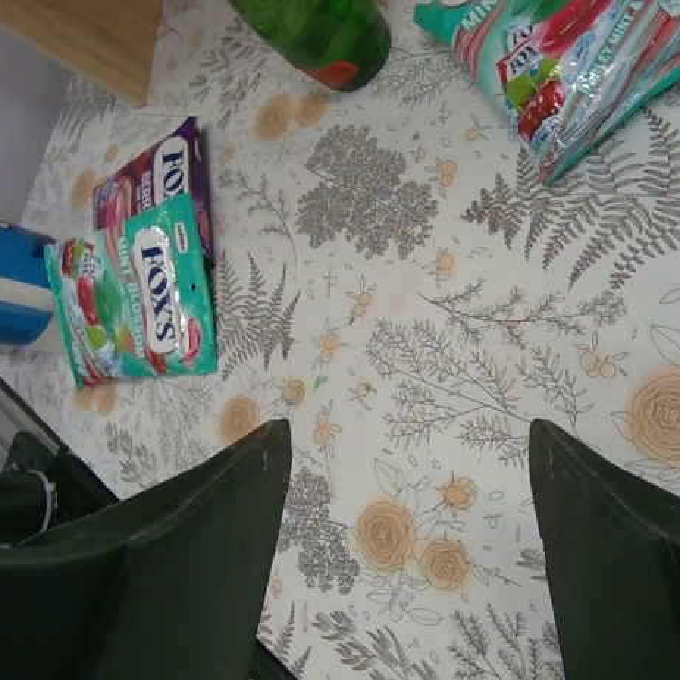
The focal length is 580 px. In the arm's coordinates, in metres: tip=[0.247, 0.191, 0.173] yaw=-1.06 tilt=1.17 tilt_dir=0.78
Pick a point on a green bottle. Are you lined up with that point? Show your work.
Green bottle: at (335, 40)
Going straight down, the gripper lands at: (587, 460)
Gap right in the picture ≈ -0.124 m
Gap up in the picture ≈ 0.261 m
Picture right, in the arm's axes = (cos(yaw), sin(yaw)) = (cos(-1.06), sin(-1.06)) = (0.489, -0.872)
Picture up, in the arm's axes = (-sin(yaw), cos(yaw)) = (0.872, 0.489)
Move = gap right × picture right + gap up × picture up = -0.124 × (0.489, -0.872) + 0.261 × (0.872, 0.489) = (0.167, 0.236) m
Target = tip + move = (0.247, 0.191) + (0.167, 0.236) = (0.414, 0.427) m
Length of the move = √(0.167² + 0.236²) = 0.289 m
Lined up (within 0.02 m)? 0.289 ≥ 0.02, so no
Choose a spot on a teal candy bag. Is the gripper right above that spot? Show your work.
Teal candy bag: at (127, 282)
Going straight down, the gripper lands at: (587, 460)
Gap right in the picture ≈ -0.342 m
Gap up in the picture ≈ 0.147 m
Picture right, in the arm's axes = (cos(yaw), sin(yaw)) = (cos(-1.06), sin(-1.06)) = (0.489, -0.872)
Picture up, in the arm's axes = (-sin(yaw), cos(yaw)) = (0.872, 0.489)
Move = gap right × picture right + gap up × picture up = -0.342 × (0.489, -0.872) + 0.147 × (0.872, 0.489) = (-0.039, 0.370) m
Target = tip + move = (0.247, 0.191) + (-0.039, 0.370) = (0.208, 0.561) m
Length of the move = √((-0.039)² + 0.370²) = 0.372 m
Lined up (within 0.02 m)? 0.372 ≥ 0.02, so no
